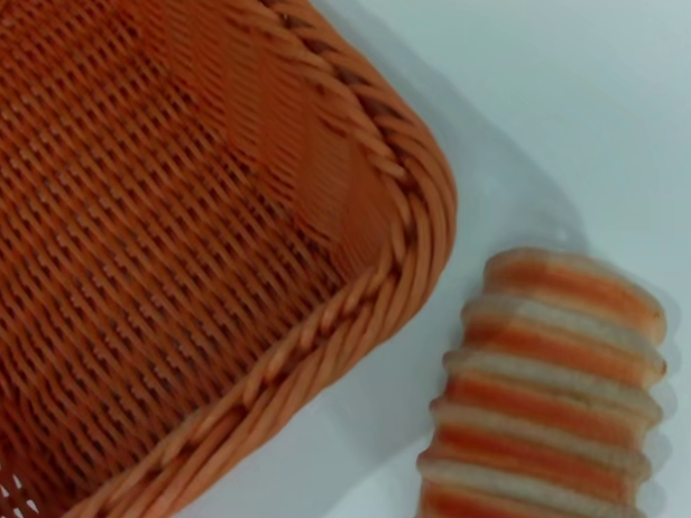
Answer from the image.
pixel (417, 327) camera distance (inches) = 9
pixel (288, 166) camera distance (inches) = 9
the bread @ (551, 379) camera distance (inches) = 8
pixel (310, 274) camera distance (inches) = 10
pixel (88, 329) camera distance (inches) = 10
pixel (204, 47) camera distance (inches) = 10
